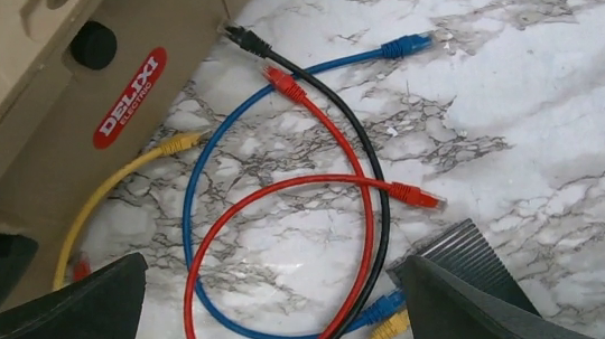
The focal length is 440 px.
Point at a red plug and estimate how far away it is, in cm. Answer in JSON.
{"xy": [281, 81], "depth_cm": 34.0}
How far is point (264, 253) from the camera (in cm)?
33.3
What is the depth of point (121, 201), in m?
0.347
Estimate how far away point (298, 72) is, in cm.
34.4
